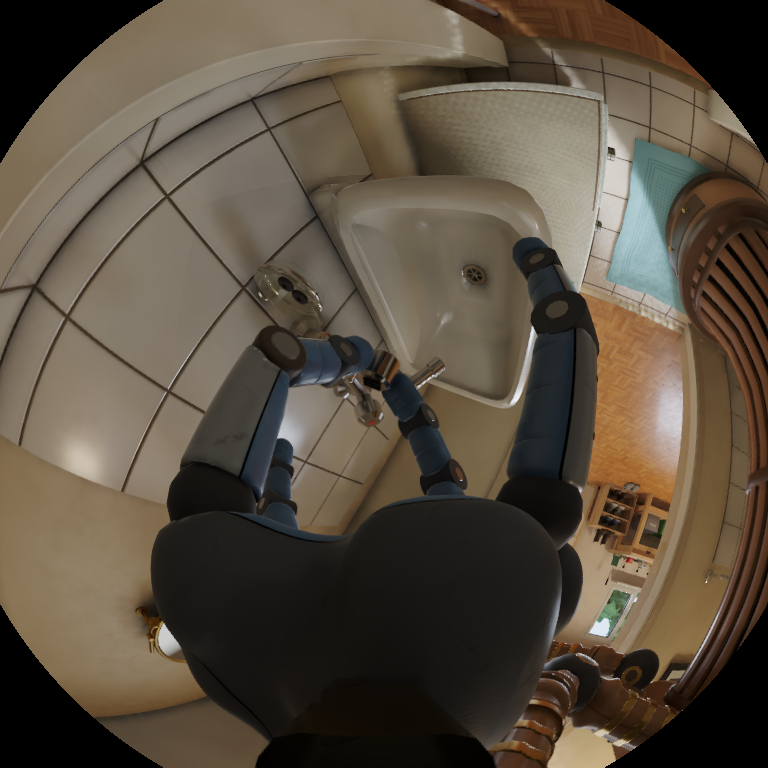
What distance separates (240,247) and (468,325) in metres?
0.492

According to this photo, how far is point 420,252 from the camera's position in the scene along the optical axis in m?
0.453

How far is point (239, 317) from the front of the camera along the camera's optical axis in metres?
0.300

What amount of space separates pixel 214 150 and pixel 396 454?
886 mm

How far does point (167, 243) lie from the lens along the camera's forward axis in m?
0.187

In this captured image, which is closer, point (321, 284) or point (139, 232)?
point (139, 232)

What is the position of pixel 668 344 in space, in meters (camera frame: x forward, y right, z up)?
(0.817, 1.502, 0.209)

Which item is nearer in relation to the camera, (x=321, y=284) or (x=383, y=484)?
(x=321, y=284)

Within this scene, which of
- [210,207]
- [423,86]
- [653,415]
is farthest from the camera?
[653,415]

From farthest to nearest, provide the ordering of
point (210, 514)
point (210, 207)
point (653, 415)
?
1. point (653, 415)
2. point (210, 207)
3. point (210, 514)

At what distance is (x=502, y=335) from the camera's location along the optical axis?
0.541 m

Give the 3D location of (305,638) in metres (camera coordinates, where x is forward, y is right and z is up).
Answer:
(0.026, -0.012, -0.039)

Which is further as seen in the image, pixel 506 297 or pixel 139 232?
pixel 506 297

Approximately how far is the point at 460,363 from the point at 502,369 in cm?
10.2

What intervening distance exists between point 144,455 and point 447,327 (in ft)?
2.083

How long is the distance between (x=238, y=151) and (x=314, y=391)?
0.399m

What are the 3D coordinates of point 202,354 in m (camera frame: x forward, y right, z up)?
(0.272, -0.221, 0.036)

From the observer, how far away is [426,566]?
0.084 ft

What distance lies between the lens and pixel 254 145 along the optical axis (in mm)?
205

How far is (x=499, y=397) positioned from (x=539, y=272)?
19.85 inches

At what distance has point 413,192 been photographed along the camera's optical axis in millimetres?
227

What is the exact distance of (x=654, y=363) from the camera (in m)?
0.971

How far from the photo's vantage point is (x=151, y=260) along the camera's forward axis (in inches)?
7.06
